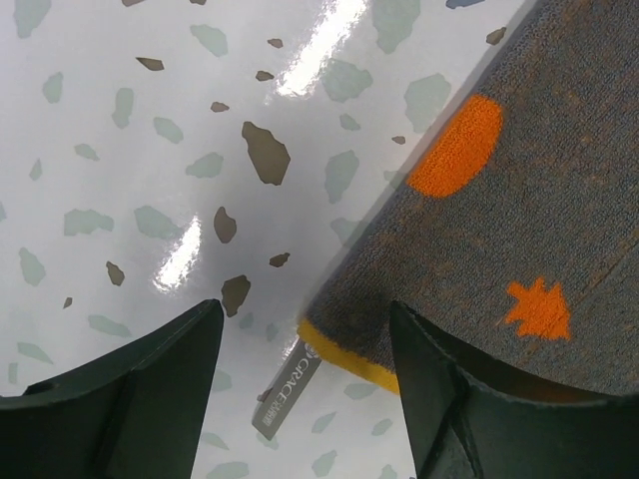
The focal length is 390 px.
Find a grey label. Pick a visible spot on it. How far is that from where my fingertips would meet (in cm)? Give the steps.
Where the fingertips would meet: pixel (304, 307), depth: about 14.8 cm
Grey label: pixel (285, 394), depth: about 17.7 cm
Ahead = object depth - fingertip depth = 17.7 - 14.8 = 2.9 cm
Right of the fingertips: about -1.0 cm
Down from the fingertips: about 4.5 cm
Total distance = sqrt(ahead^2 + right^2 + down^2) = sqrt(2.9^2 + (-1.0)^2 + 4.5^2) = 5.4 cm
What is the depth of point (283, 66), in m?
0.138
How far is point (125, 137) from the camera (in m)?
0.140
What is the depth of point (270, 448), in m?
0.185
